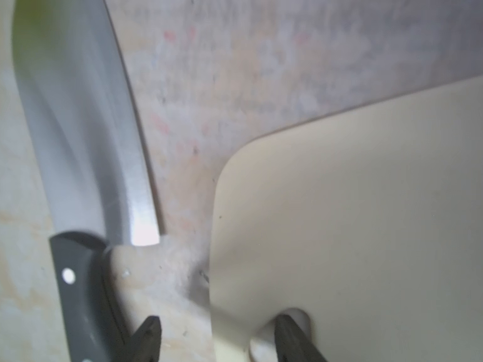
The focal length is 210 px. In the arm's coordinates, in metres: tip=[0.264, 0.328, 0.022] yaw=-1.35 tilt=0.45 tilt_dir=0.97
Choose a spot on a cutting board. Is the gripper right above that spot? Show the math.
Cutting board: pixel (375, 227)
Spot straight below the gripper: (220, 310)
Offset right in the picture ≈ 0.057 m
Offset up in the picture ≈ 0.041 m
Picture right, in the arm's axes = (cos(yaw), sin(yaw)) = (cos(-1.35), sin(-1.35)) = (0.219, -0.976)
Picture up, in the arm's axes = (-sin(yaw), cos(yaw)) = (0.976, 0.219)
Move = offset right * picture right + offset up * picture up = 0.057 * (0.219, -0.976) + 0.041 * (0.976, 0.219) = (0.052, -0.047) m
New position = tip + move = (0.264, 0.328) + (0.052, -0.047) = (0.316, 0.281) m
Length of the move = sqrt(0.052^2 + (-0.047)^2) = 0.070 m
Lined up (within 0.02 m)? 0.070 >= 0.02, so no
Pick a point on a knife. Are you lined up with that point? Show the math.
Knife: pixel (83, 129)
Spot straight below the gripper: (220, 310)
Offset right in the picture ≈ -0.076 m
Offset up in the picture ≈ 0.077 m
Picture right, in the arm's axes = (cos(yaw), sin(yaw)) = (cos(-1.35), sin(-1.35)) = (0.219, -0.976)
Picture up, in the arm's axes = (-sin(yaw), cos(yaw)) = (0.976, 0.219)
Move = offset right * picture right + offset up * picture up = -0.076 * (0.219, -0.976) + 0.077 * (0.976, 0.219) = (0.059, 0.091) m
New position = tip + move = (0.264, 0.328) + (0.059, 0.091) = (0.323, 0.419) m
Length of the move = sqrt(0.059^2 + 0.091^2) = 0.108 m
Lined up (within 0.02 m)? 0.108 >= 0.02, so no
